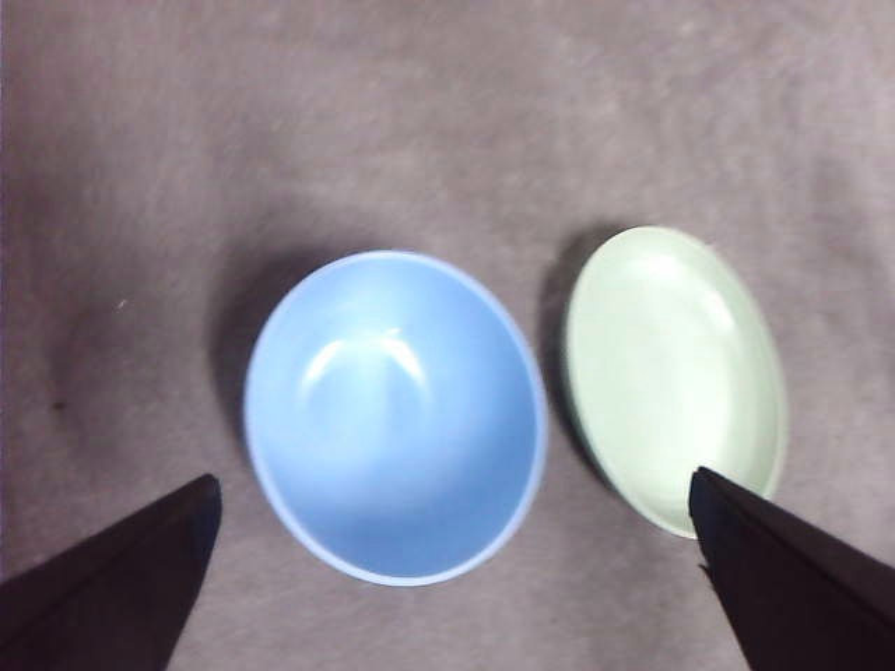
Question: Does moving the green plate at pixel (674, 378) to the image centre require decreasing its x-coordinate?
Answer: yes

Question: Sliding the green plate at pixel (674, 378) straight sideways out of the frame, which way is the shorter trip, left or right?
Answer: right

